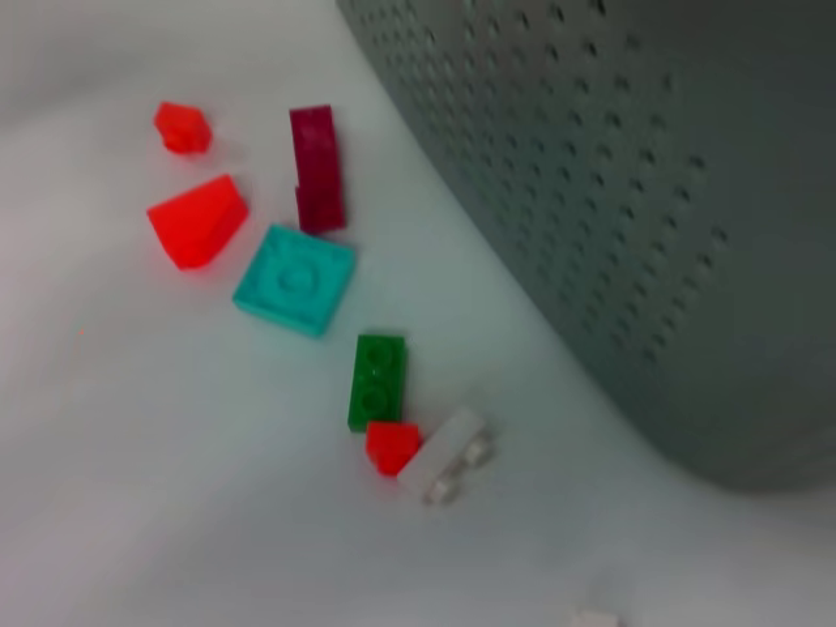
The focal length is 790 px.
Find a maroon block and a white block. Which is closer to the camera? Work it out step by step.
Maroon block: at (316, 169), depth ≈ 28.7 cm
White block: at (444, 457), depth ≈ 23.8 cm
Comparison: 23.8 < 28.7
Closer to the camera: white block
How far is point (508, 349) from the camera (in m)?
0.264
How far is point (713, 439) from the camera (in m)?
0.201
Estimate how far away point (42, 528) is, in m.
0.249
